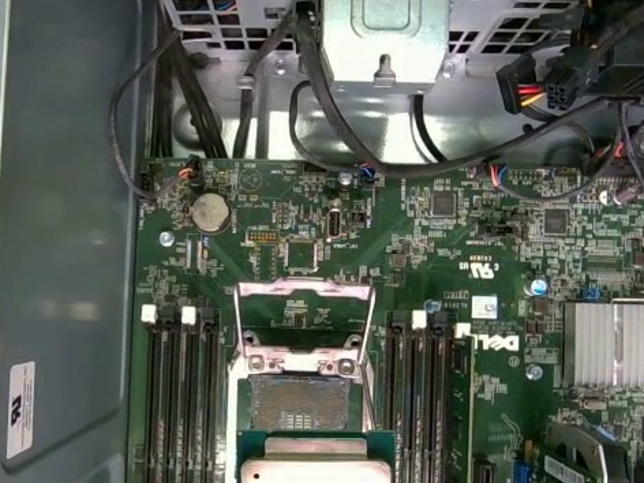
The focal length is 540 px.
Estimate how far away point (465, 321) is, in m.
0.28
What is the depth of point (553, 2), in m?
0.24
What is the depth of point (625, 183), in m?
0.28
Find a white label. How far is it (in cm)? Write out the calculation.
Position in the image: (21, 403)
Edge pixels: (19, 452), (22, 365)
Size in the image = √((22 - 19)² + (452 - 365)²) = 87 px
True size ≈ 2.9 cm
Depth = focal length × true size / size in the image = 540 × 2.9 / 87 = 18.0 cm
